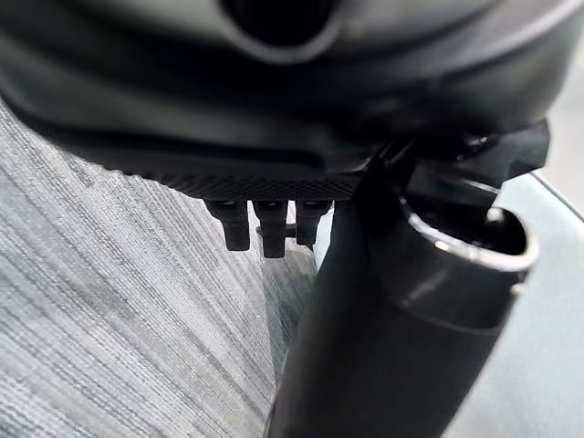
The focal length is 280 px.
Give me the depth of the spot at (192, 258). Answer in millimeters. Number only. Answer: 417
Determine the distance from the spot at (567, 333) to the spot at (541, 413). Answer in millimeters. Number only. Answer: 119
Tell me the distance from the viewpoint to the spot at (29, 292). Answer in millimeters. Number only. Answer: 224
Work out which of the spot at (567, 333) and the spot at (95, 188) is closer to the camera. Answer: spot at (95, 188)
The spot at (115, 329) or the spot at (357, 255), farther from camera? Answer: spot at (115, 329)
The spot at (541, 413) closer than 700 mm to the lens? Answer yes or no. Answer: Yes
